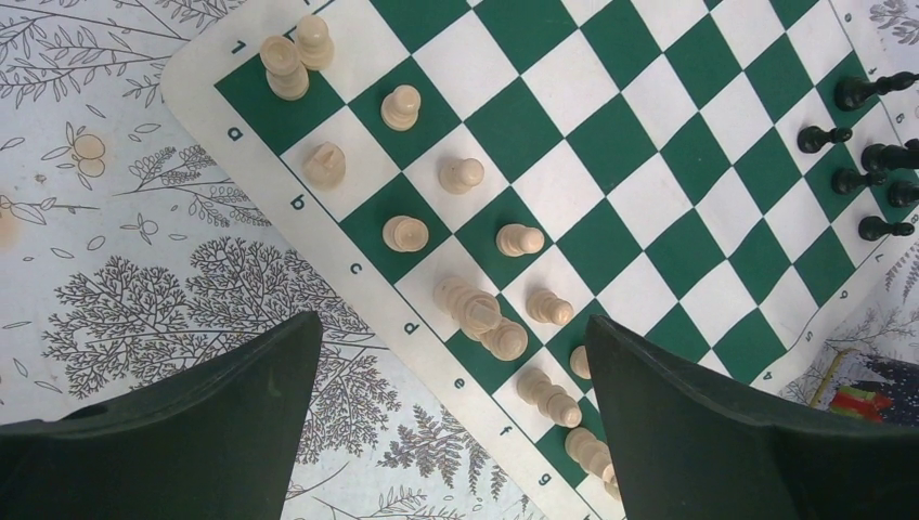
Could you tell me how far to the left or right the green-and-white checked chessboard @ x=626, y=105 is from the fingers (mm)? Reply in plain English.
To line the gripper up with the green-and-white checked chessboard @ x=626, y=105, it needs to move 86 mm to the right.
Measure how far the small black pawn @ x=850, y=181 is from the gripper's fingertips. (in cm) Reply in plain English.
From the fingertips, the distance to the small black pawn @ x=850, y=181 comes to 27.5 cm.
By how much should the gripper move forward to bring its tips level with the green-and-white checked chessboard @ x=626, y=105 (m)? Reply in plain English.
In the pointing direction, the distance still to close between the jaws and the green-and-white checked chessboard @ x=626, y=105 is 0.134 m.
